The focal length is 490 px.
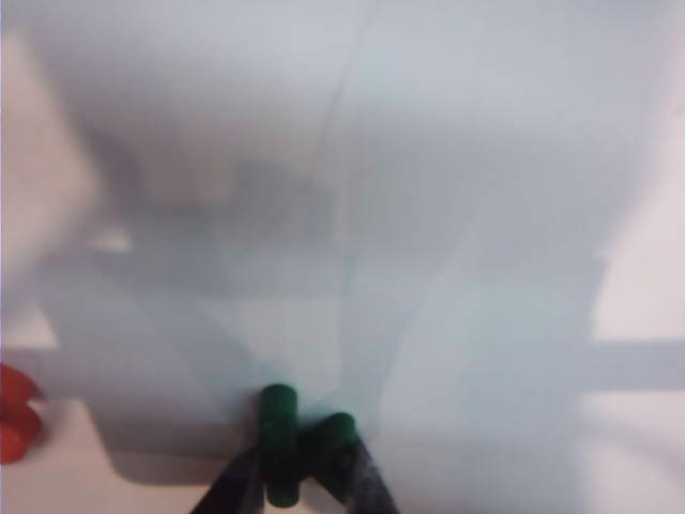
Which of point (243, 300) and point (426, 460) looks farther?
point (426, 460)

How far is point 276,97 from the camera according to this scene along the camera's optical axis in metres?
0.061

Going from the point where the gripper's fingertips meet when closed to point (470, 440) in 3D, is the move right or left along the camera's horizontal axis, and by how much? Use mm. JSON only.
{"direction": "right", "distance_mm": 33}

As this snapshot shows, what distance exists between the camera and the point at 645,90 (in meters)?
0.062

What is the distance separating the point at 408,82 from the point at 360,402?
0.058 meters

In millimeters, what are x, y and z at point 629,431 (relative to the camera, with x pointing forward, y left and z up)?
(98, -56, -35)

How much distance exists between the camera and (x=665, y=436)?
99mm

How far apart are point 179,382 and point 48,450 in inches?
1.31

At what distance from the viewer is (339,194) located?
2.70 inches

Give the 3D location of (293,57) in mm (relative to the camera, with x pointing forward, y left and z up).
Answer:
(59, 7, 24)

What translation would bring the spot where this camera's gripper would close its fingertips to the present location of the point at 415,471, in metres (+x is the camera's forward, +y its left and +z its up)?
(0.006, -0.023, -0.008)

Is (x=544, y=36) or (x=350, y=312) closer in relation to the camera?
(x=544, y=36)

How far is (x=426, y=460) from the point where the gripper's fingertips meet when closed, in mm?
26

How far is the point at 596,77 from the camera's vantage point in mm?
61

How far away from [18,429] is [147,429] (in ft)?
0.070

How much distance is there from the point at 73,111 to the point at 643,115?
0.073 meters

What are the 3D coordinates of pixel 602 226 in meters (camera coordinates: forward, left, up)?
(0.073, -0.038, 0.004)

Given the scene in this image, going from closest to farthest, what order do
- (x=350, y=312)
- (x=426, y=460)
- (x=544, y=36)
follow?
(x=544, y=36), (x=350, y=312), (x=426, y=460)

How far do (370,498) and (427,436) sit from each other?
22mm

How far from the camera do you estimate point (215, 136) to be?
0.209 ft

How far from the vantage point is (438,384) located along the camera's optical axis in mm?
89

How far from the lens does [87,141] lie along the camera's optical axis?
0.208 feet

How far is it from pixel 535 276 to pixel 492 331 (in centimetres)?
1.2

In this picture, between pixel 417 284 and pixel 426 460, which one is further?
pixel 426 460

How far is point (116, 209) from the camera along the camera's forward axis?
6.9 centimetres

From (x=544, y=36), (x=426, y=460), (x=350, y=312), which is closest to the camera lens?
(x=544, y=36)
